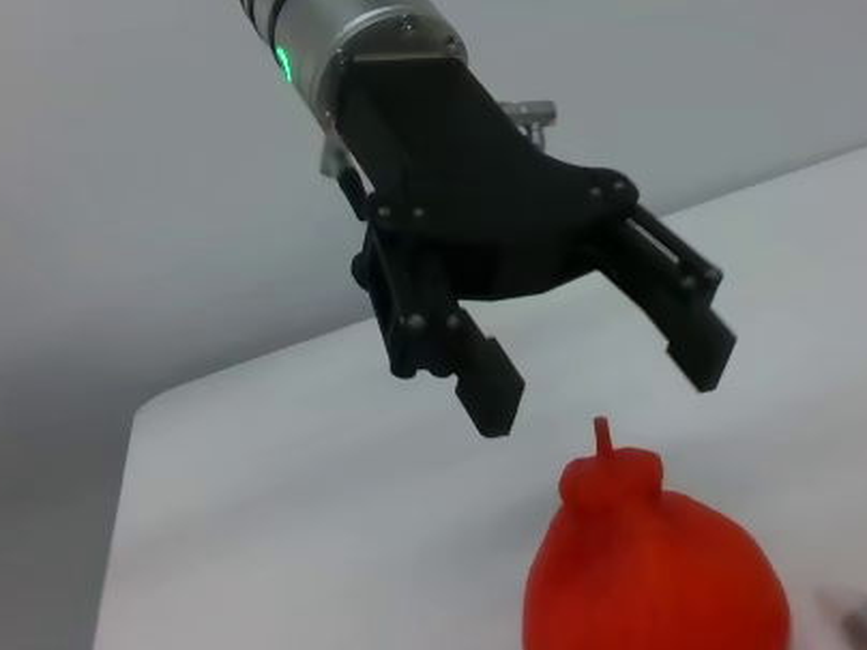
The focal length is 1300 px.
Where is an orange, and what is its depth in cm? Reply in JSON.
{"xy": [653, 595], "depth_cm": 38.1}
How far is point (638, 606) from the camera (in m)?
0.380
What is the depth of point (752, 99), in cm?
90.6
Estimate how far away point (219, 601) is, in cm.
55.8
